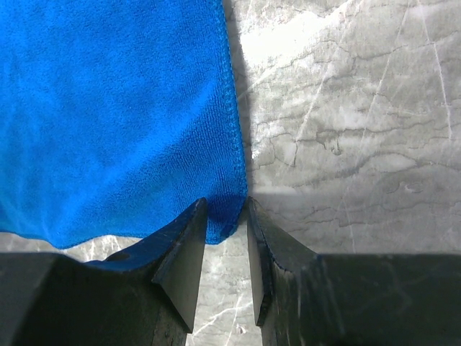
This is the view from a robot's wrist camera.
| jaw tips to the plain royal blue terry towel at column 120, row 130 forward along the gripper's axis | 4.3 centimeters |
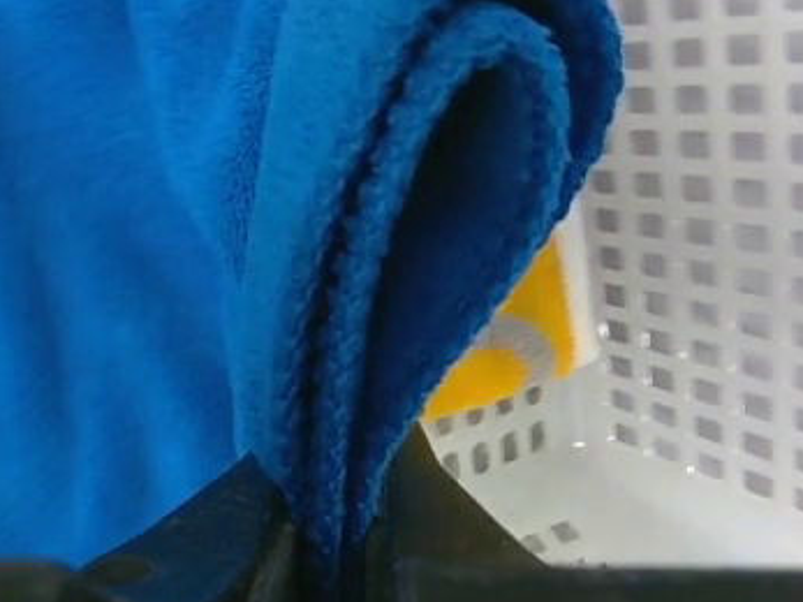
| jaw tips to the blue towel at column 45, row 207 forward along the gripper's axis | 4.0 centimeters |
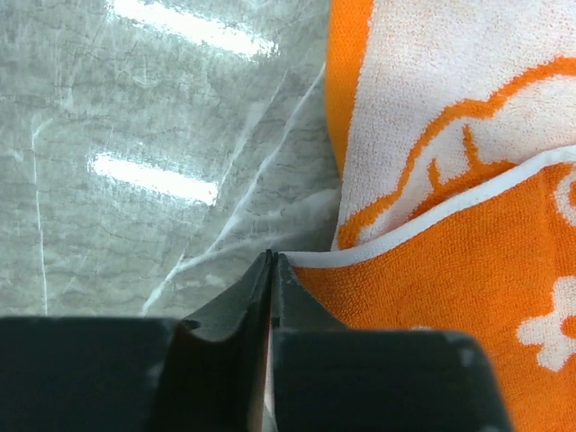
| jaw tips to the towel at column 451, row 94 forward along the gripper's axis | 3.4 centimeters |
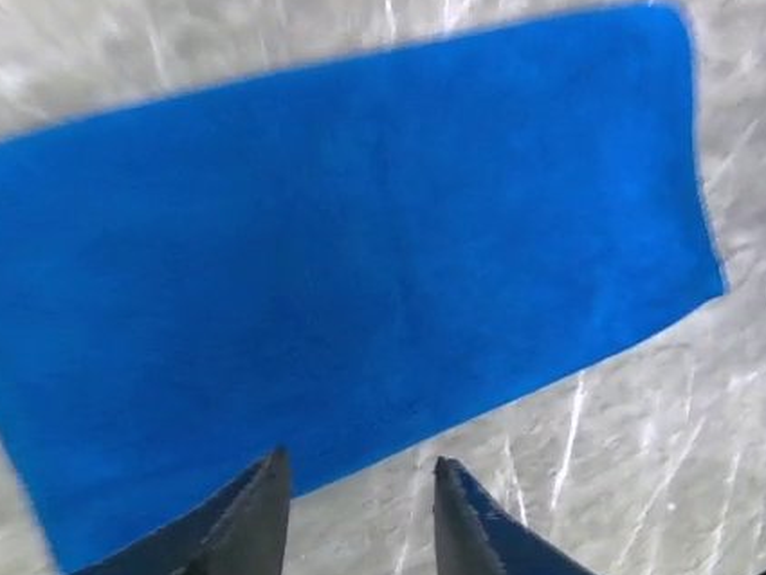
| jaw tips to the plain royal blue terry towel at column 328, row 260 forward along the gripper's axis | 12.3 centimeters |
